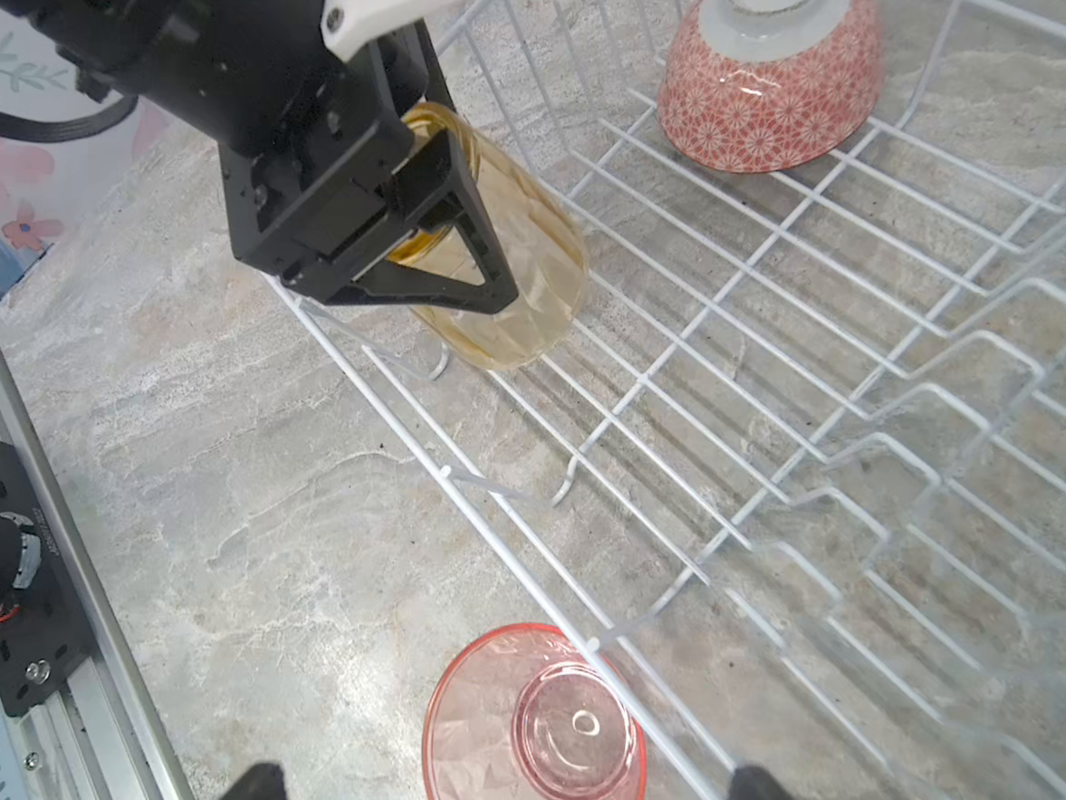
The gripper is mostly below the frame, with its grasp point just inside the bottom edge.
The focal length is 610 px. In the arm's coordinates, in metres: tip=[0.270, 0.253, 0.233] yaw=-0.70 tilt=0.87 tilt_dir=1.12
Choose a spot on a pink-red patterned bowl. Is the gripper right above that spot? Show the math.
Pink-red patterned bowl: at (772, 60)
Where the gripper would land: (627, 728)
Gap right in the picture ≈ 0.099 m
Gap up in the picture ≈ 0.280 m
Picture right, in the arm's axes = (cos(yaw), sin(yaw)) = (cos(-0.70), sin(-0.70)) = (0.765, -0.644)
Picture up, in the arm's axes = (-sin(yaw), cos(yaw)) = (0.644, 0.765)
Move = gap right × picture right + gap up × picture up = 0.099 × (0.765, -0.644) + 0.280 × (0.644, 0.765) = (0.256, 0.150) m
Target = tip + move = (0.270, 0.253) + (0.256, 0.150) = (0.526, 0.403) m
Distance to move = √(0.256² + 0.150²) = 0.297 m
Lined up (within 0.02 m)? 0.297 ≥ 0.02, so no
